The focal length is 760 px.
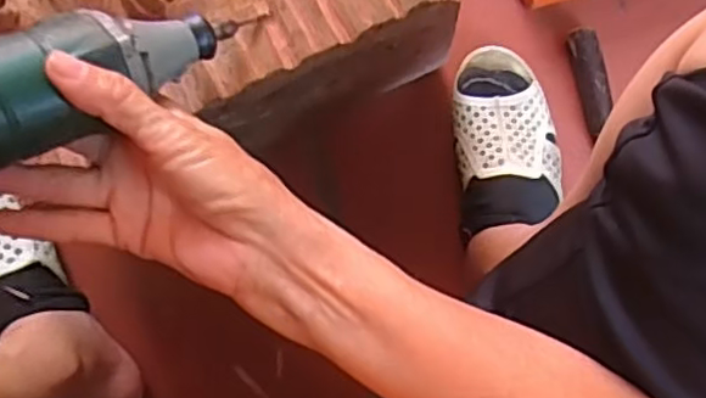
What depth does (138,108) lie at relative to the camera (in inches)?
13.66

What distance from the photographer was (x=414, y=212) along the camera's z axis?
26.24 inches

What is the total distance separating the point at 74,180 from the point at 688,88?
0.283 m

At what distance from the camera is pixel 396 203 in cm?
66.9

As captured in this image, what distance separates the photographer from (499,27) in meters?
0.658

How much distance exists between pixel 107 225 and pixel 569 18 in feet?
1.429

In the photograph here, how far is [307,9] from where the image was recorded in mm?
430

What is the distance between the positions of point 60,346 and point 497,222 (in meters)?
0.327

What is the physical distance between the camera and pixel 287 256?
1.187 feet

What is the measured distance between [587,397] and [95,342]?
40.6 cm

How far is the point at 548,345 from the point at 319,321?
0.354 ft

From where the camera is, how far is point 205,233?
1.208 feet

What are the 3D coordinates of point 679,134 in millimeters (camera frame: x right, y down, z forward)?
(127, -25, 279)

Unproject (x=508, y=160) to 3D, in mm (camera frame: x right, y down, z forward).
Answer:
(126, -31, 600)

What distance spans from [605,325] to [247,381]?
39.2 cm

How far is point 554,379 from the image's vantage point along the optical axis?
0.339m

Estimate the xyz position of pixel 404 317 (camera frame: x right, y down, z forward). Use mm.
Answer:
(26, 55, 356)

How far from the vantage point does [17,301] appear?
0.593 metres
